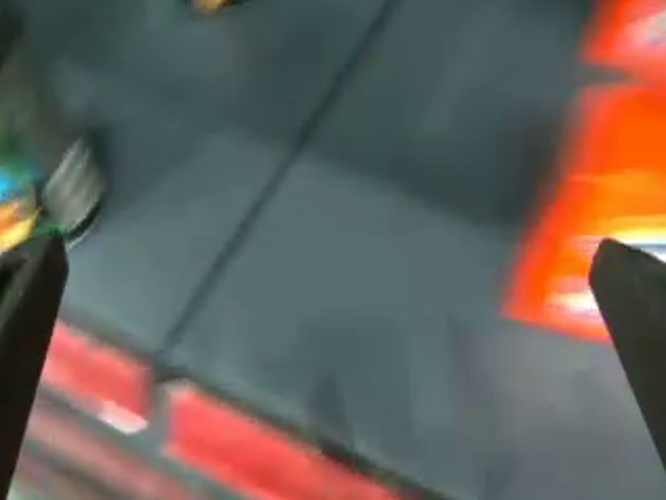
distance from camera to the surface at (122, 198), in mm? 339 millimetres.
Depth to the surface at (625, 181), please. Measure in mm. 230 millimetres.
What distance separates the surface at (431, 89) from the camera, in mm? 387 millimetres.
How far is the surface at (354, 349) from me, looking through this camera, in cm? 30.1 centimetres.
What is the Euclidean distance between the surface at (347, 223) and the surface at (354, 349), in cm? 6.6 centimetres.
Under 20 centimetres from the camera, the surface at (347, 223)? No.
